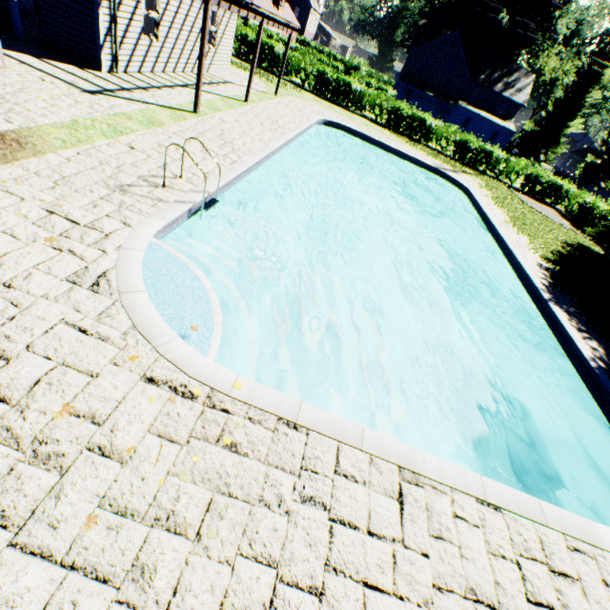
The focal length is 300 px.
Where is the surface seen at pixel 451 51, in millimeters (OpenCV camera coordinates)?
(23100, -39955, 48156)

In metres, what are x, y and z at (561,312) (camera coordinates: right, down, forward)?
(7.67, 0.21, 9.10)

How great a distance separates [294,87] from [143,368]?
85.0ft

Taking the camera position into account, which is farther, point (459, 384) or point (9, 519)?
point (459, 384)

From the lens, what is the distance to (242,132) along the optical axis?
10734 millimetres

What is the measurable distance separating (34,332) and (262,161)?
853 cm

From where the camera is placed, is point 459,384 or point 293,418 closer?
point 293,418

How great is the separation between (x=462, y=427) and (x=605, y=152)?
7279cm

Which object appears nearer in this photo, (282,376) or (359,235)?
(282,376)

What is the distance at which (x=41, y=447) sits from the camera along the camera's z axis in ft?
8.54

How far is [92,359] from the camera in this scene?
3.28 metres

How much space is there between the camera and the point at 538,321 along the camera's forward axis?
9.29 metres

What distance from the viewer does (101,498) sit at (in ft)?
8.21

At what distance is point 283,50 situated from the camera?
23516 mm

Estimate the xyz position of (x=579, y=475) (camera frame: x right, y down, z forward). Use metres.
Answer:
(5.87, 3.63, 6.52)

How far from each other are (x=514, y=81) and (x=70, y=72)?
217ft

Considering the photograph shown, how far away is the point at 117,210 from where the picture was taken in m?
5.25

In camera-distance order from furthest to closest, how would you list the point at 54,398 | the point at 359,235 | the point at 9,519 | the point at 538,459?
the point at 359,235 → the point at 538,459 → the point at 54,398 → the point at 9,519

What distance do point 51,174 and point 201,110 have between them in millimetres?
7450

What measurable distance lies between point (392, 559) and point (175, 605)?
6.31ft

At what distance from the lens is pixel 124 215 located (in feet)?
17.1

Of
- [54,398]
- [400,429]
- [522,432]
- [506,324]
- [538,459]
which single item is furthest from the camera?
[506,324]

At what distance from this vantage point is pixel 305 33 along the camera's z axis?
206ft
